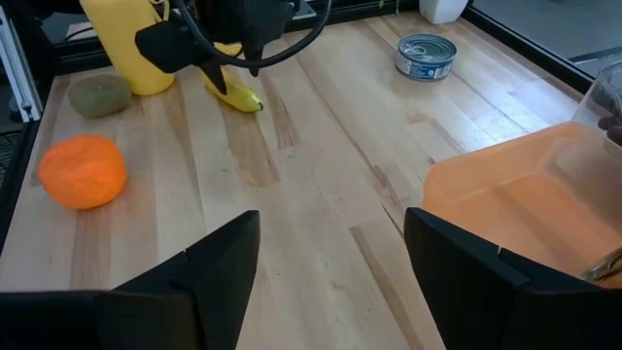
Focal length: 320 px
In a horizontally mirrored copy of this shot, the orange fruit at [83, 176] sits on which side of the yellow banana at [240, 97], left or right?
Answer:
Right.
When laying out callouts, which side of the yellow banana, left or right, is nearer the gripper?
Answer:
Right.
Is the orange fruit at [83, 176] inside a full-height crop that spans from the image's left edge to the gripper?
Answer:
Yes.
